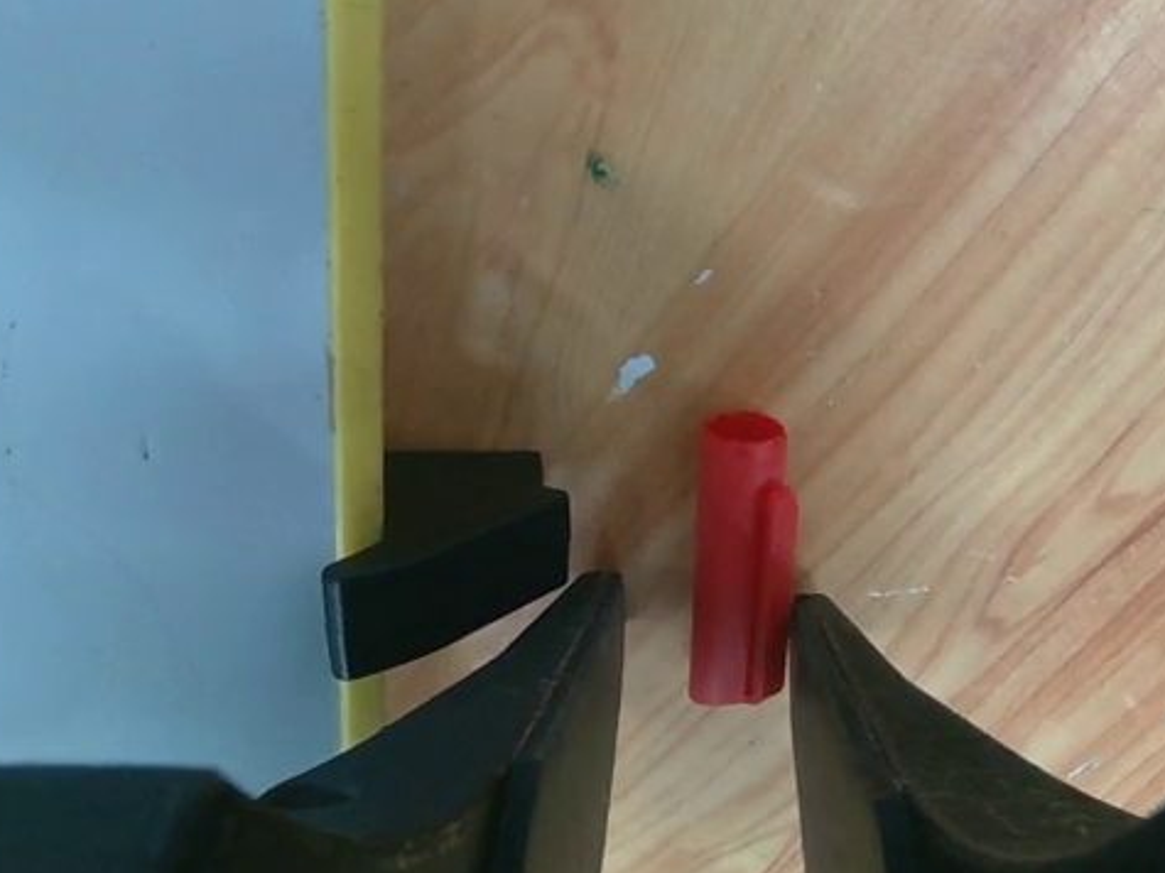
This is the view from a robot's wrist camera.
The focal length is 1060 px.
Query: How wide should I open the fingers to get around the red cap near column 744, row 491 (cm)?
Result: 1.3
